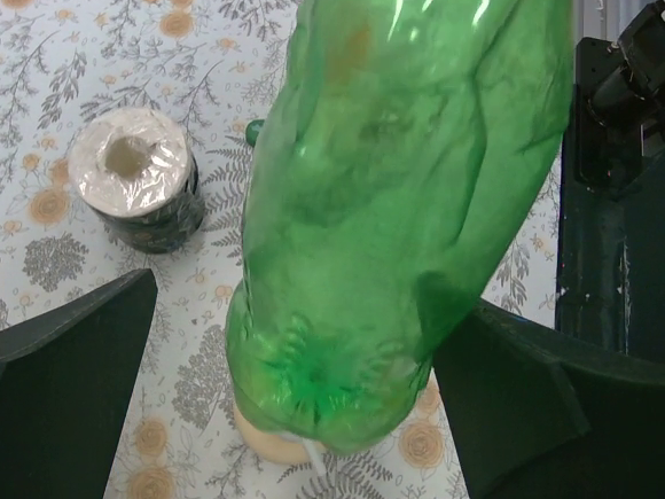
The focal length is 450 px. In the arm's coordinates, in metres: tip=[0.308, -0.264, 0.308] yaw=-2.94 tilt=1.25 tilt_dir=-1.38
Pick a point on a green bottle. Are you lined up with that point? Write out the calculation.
Green bottle: at (408, 142)
Spot straight below the gripper: (284, 282)
Gap right in the image ≈ 0.017 m
Gap up in the image ≈ 0.000 m
Image right, in the arm's axes = (cos(yaw), sin(yaw)) = (cos(-2.94), sin(-2.94)) = (-0.980, -0.200)
Image up, in the arm's axes = (-sin(yaw), cos(yaw)) = (0.200, -0.980)
Move = gap right · image right + gap up · image up = 0.017 · (-0.980, -0.200) + 0.000 · (0.200, -0.980) = (-0.017, -0.003) m
New position = tip + move = (0.308, -0.264) + (-0.017, -0.003) = (0.291, -0.267) m
Length of the move = √((-0.017)² + (-0.003)²) = 0.017 m
Lined up (within 0.02 m)? 0.017 < 0.02, so yes
